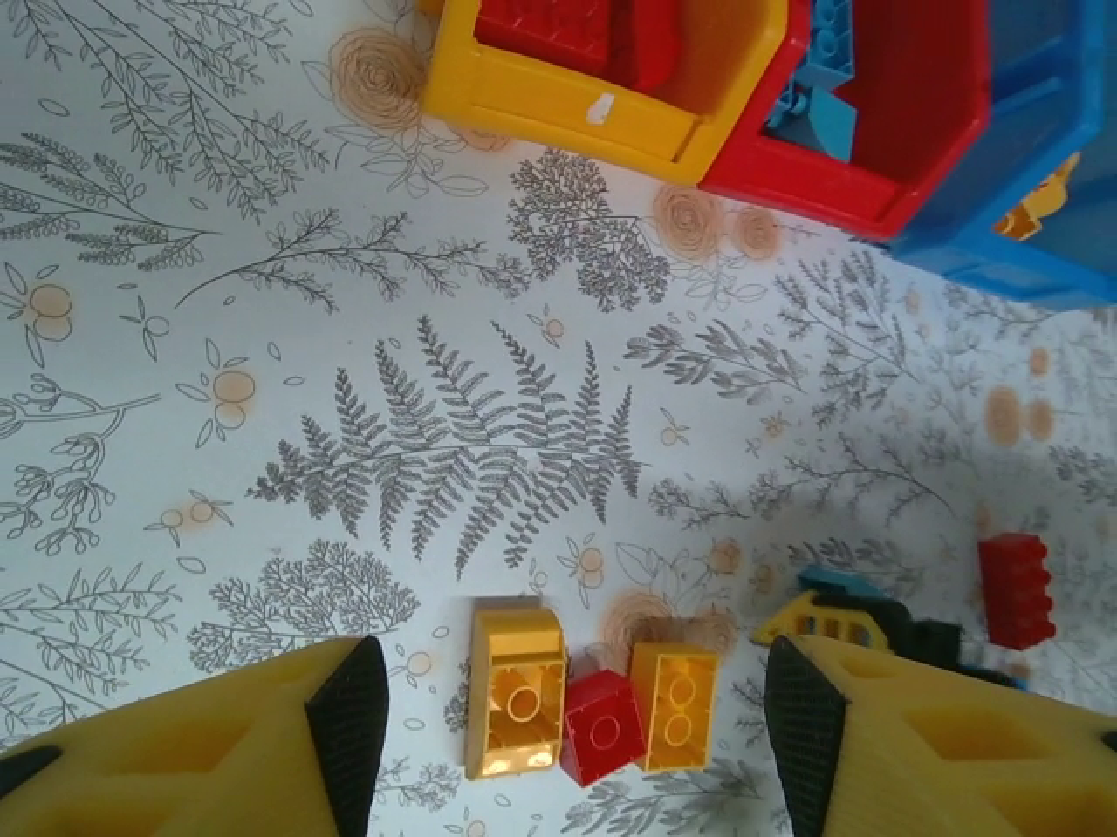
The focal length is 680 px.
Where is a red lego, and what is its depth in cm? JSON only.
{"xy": [1014, 576], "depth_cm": 39.6}
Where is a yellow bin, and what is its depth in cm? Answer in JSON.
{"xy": [669, 135], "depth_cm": 26.9}
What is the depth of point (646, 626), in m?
0.303
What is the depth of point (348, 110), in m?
0.253
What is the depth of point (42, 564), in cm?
20.7
